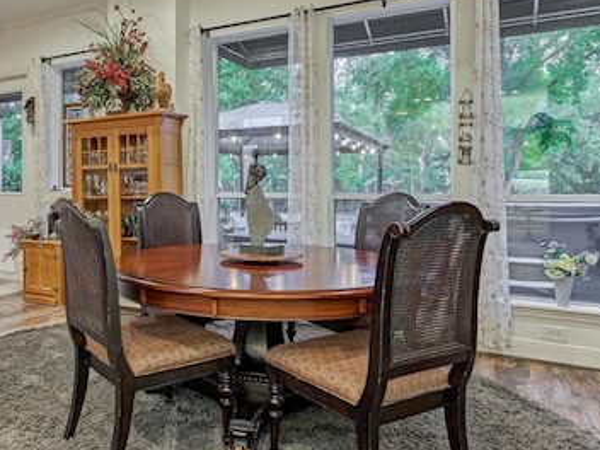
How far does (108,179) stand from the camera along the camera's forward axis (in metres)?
4.11

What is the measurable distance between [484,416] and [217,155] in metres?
2.73

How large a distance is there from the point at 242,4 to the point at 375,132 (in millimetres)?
1488

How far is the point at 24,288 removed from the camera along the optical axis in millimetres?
4360

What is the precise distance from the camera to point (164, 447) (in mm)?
2010

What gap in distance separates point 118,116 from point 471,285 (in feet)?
10.1

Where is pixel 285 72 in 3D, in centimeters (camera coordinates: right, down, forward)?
(-13, -126, 418)

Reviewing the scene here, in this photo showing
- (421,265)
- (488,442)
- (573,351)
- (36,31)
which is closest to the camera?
(421,265)

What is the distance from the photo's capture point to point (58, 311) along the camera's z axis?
4030 millimetres

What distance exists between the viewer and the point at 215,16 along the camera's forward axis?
4.10 metres

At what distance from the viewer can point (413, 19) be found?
382 centimetres

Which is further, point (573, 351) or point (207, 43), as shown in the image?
point (207, 43)

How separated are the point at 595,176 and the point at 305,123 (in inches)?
71.4

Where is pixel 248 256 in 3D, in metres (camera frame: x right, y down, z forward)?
(-0.24, 0.13, 2.23)

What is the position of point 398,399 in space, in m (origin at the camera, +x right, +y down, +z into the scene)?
(0.28, 0.53, 1.68)

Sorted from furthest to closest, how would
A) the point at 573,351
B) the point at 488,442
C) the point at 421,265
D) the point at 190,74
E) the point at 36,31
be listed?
1. the point at 36,31
2. the point at 190,74
3. the point at 573,351
4. the point at 488,442
5. the point at 421,265

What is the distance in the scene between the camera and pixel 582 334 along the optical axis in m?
3.48

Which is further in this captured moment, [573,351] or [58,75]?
[58,75]

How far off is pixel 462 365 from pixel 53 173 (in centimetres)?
439

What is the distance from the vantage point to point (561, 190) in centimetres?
359

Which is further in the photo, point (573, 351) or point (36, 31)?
point (36, 31)

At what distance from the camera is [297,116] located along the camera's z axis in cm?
385

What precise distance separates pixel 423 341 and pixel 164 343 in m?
0.90
